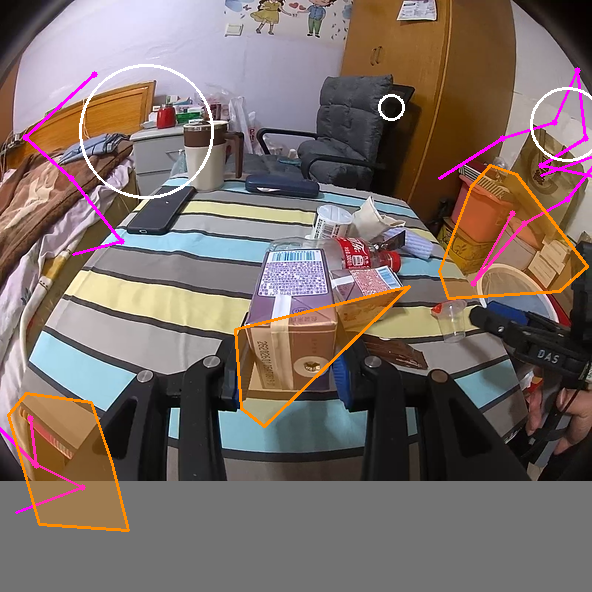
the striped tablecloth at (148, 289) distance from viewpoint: 0.212 metres.
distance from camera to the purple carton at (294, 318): 0.088 metres.
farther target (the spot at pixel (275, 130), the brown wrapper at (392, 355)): The spot at pixel (275, 130).
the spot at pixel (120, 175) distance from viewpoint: 0.660 metres.
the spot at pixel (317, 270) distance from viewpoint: 0.116 metres.
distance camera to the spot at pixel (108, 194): 0.576 metres.
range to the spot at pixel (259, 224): 0.345 metres.
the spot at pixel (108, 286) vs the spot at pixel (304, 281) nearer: The spot at pixel (304, 281).
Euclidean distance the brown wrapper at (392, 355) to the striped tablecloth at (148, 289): 0.261 metres.
